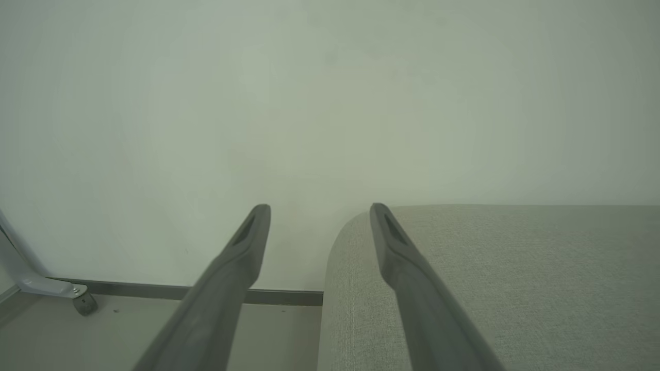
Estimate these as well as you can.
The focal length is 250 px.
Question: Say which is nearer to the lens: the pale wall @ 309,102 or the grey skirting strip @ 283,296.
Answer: pale wall

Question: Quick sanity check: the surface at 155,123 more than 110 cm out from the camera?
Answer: nope

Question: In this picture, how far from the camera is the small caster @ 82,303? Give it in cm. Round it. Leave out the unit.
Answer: 64

